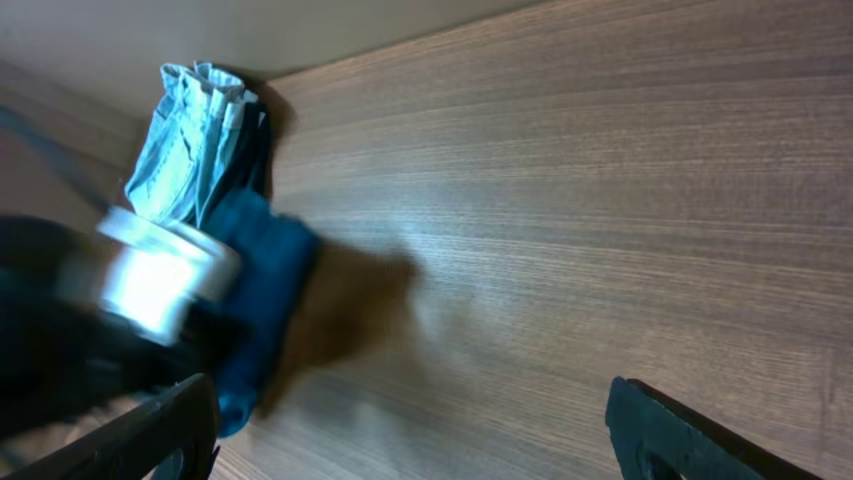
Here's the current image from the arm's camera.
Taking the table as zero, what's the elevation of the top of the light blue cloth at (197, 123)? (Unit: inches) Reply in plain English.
Measured up from the table, the highest point of the light blue cloth at (197, 123) is at 3.4 inches.
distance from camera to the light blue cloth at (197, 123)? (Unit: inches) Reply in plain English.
The z-distance from the camera to the light blue cloth at (197, 123) is 23.2 inches.
